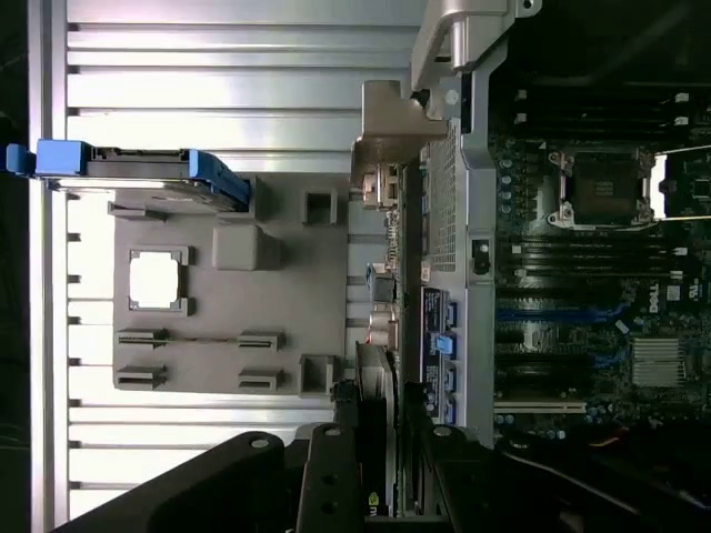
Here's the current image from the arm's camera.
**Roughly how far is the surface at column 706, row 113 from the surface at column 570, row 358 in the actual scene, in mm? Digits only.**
256

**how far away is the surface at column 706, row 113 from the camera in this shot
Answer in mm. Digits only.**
397

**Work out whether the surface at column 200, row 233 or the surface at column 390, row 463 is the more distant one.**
surface at column 200, row 233

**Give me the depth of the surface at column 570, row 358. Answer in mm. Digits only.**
397

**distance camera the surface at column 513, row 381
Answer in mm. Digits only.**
398

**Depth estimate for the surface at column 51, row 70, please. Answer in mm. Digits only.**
417

